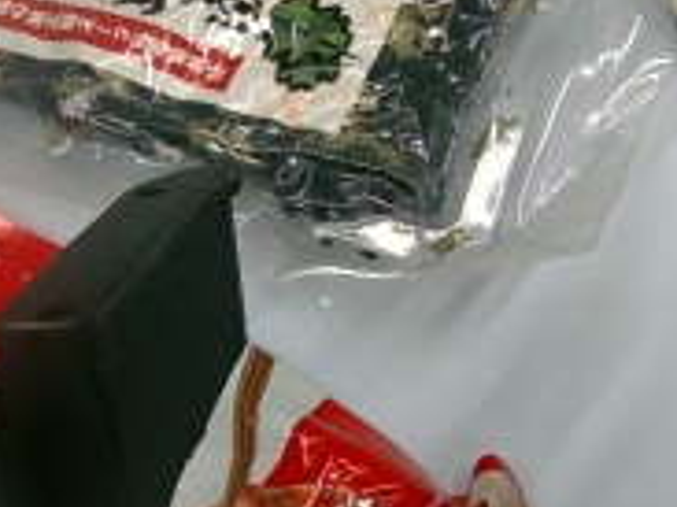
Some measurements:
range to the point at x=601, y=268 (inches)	8.3
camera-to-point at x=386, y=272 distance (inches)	8.0
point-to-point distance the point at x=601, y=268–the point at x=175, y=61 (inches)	5.1
